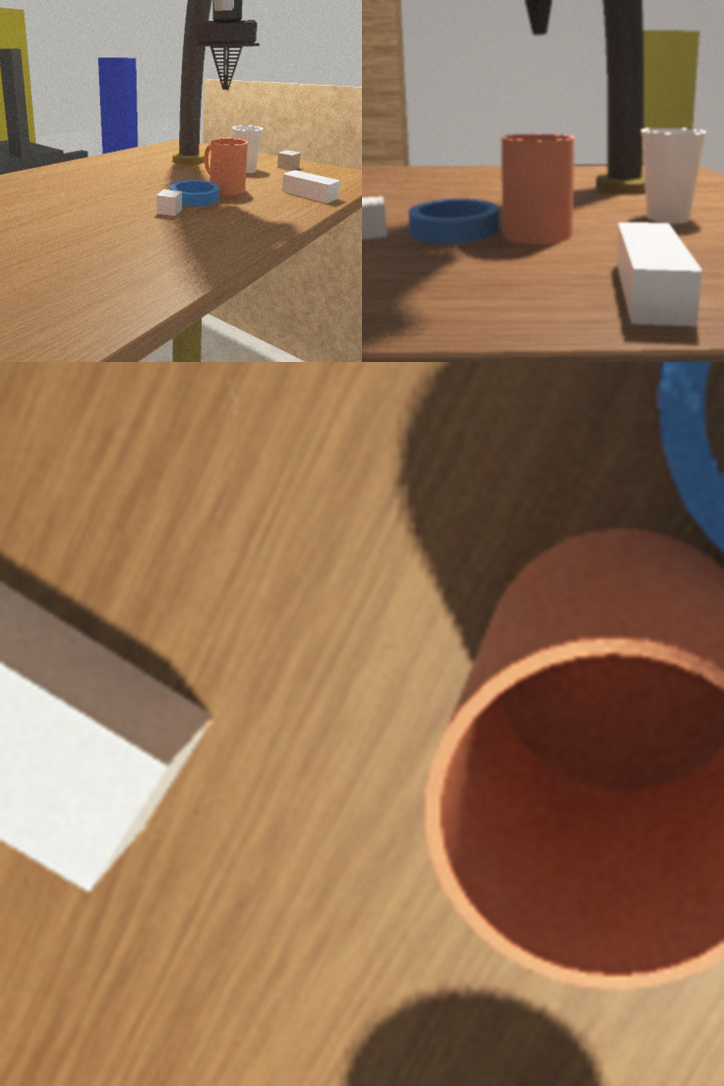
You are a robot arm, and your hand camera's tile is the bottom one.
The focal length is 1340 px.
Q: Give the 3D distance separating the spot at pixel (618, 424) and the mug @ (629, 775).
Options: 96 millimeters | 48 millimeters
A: 96 millimeters
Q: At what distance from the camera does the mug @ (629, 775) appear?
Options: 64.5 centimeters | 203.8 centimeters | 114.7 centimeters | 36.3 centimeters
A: 36.3 centimeters
